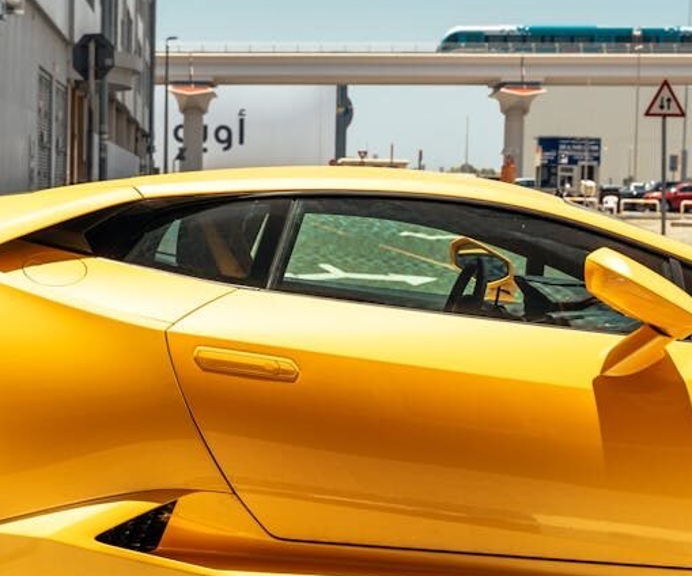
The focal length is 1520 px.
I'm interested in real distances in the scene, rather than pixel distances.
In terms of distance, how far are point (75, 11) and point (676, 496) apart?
31.0 meters

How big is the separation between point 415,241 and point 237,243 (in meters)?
0.54

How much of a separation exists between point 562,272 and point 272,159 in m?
66.2

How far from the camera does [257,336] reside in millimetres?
3818

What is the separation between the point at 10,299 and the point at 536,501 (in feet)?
4.68

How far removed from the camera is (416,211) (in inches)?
164

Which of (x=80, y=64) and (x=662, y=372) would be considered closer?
(x=662, y=372)

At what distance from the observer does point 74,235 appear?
4.06m

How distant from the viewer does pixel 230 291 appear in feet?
12.9

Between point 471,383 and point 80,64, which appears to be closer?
point 471,383

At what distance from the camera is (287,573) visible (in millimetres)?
3843

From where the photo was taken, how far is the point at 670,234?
36546 mm

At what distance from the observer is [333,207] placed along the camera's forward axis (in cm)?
414

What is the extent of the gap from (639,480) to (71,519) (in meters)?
1.43

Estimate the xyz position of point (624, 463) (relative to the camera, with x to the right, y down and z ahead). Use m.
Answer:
(0.70, 0.44, 3.86)

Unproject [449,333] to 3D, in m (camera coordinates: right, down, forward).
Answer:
(0.26, 0.12, 3.89)

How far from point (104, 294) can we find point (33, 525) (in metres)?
0.61

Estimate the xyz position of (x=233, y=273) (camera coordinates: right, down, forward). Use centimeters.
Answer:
(-30, -4, 399)

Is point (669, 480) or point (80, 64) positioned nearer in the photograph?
point (669, 480)

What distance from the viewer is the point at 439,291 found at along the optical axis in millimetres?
4115

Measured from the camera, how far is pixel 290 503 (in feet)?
12.5
